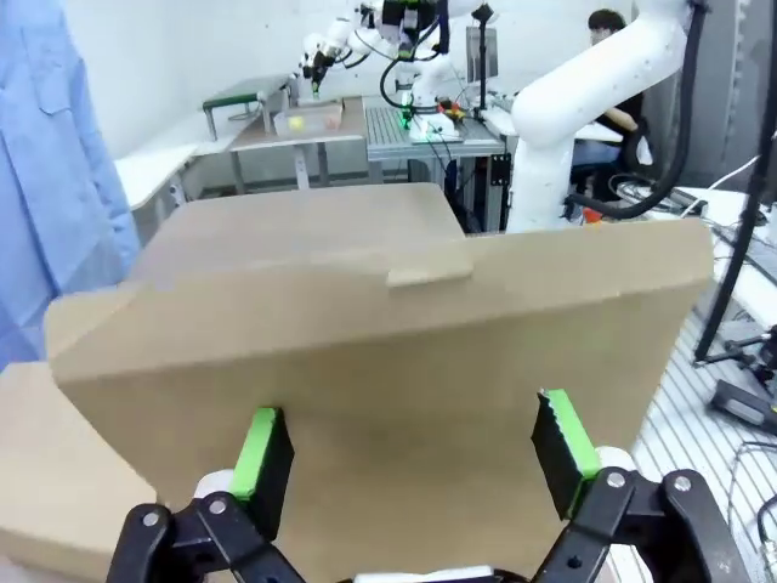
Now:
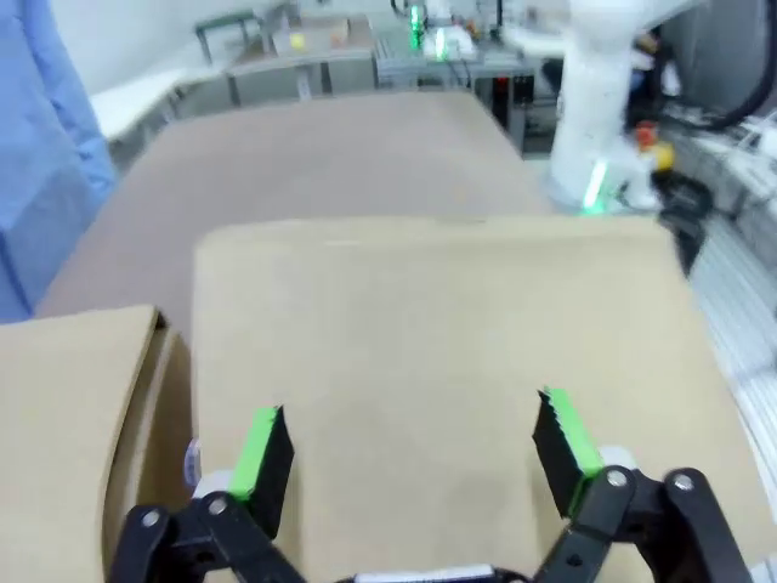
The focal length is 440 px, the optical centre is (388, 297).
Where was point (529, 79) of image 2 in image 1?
[507, 157]
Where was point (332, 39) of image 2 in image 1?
[327, 121]
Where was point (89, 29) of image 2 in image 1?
[103, 93]
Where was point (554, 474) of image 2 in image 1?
on the gripper
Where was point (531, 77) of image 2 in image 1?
[508, 154]
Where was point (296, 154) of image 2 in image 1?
[291, 240]
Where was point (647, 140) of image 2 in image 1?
[592, 217]
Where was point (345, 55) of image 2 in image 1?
[339, 136]
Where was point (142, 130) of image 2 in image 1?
[155, 200]
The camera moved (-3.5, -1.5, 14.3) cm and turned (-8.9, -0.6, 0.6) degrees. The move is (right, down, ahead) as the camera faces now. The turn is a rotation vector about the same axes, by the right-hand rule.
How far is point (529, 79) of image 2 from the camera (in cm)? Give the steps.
Same point in image 1: (507, 157)
Lens distortion: too large to triangulate
Depth by eye ≈ 159.3 cm
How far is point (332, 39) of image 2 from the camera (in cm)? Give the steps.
Same point in image 1: (327, 121)
Lens distortion: too large to triangulate
Depth by eye ≈ 147.6 cm
